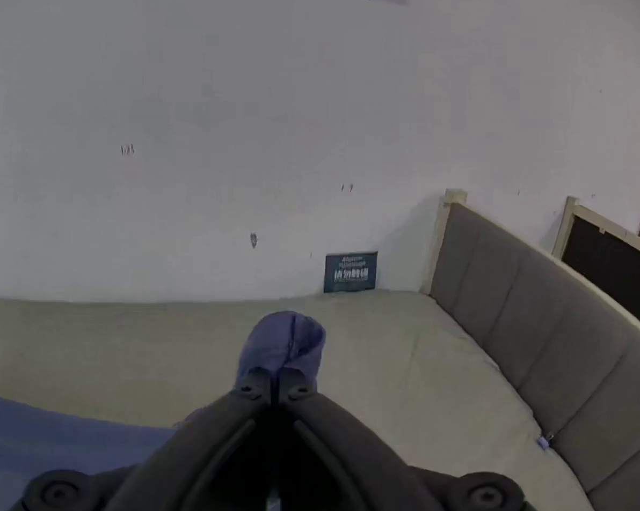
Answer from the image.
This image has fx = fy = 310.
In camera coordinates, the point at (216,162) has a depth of 74 cm.
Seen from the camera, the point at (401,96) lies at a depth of 79 cm.
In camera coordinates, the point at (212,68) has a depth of 63 cm.
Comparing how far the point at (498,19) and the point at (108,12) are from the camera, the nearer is the point at (108,12).
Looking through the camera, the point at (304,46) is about 66 cm away.
